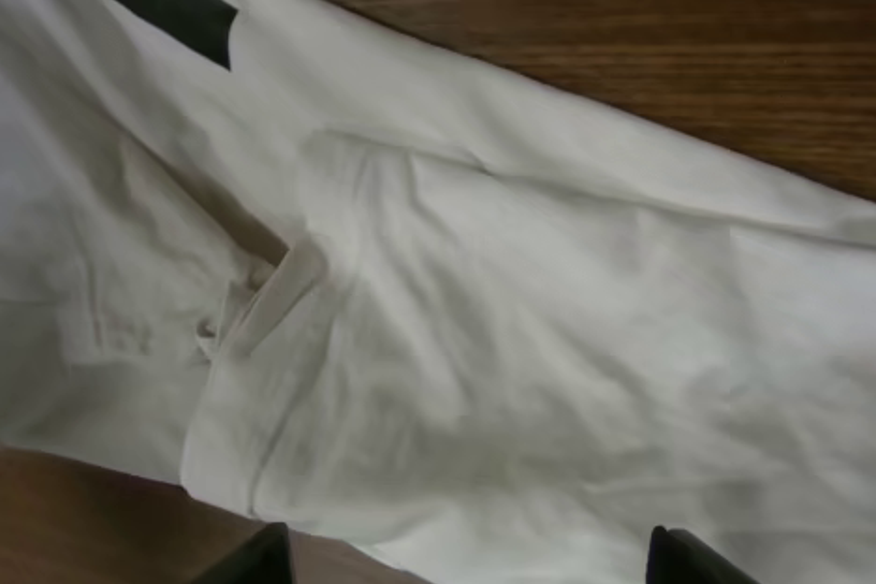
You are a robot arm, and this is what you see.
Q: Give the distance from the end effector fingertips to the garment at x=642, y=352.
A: Roughly 10.5cm.
